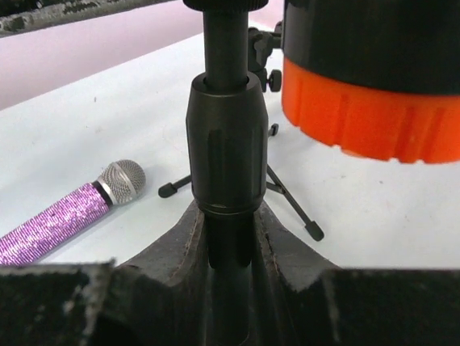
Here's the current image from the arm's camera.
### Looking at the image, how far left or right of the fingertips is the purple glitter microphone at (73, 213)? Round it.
17 cm to the left

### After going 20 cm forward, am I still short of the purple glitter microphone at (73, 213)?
no

